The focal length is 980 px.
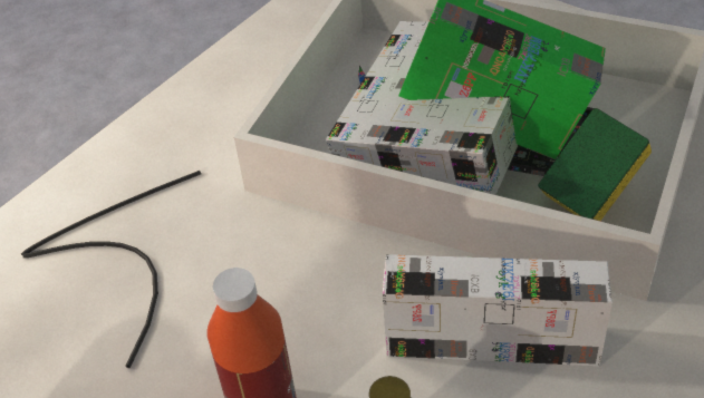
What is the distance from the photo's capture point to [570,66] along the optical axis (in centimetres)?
90.0

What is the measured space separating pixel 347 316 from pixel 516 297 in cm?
17.2

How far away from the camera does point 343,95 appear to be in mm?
1084

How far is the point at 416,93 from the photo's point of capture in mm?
954

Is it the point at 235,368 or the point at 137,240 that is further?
the point at 137,240

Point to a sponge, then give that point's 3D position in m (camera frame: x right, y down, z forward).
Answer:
[595, 166], at (0.221, -0.030, 0.901)

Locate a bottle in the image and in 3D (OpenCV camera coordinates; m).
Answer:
(251, 359), at (-0.073, 0.116, 0.709)

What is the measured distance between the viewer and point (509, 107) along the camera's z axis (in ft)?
3.055

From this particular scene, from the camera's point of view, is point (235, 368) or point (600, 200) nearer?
point (235, 368)

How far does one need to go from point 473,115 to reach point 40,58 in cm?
181.5

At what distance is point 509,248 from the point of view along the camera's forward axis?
893 mm

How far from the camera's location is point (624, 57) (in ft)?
3.457

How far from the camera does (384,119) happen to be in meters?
0.949

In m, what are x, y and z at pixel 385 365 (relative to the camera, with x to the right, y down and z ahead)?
(0.028, 0.142, 0.841)

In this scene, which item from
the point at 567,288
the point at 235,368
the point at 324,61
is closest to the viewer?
the point at 235,368

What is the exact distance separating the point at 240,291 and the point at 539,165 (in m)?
0.403

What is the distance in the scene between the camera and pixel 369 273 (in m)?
0.911

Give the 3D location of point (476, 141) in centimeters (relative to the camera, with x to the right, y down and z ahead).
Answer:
(11.3, -5.3, 89.2)

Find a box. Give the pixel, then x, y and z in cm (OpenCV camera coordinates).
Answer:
[497, 309], at (11.5, 8.8, 78.4)

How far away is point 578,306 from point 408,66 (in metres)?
0.342
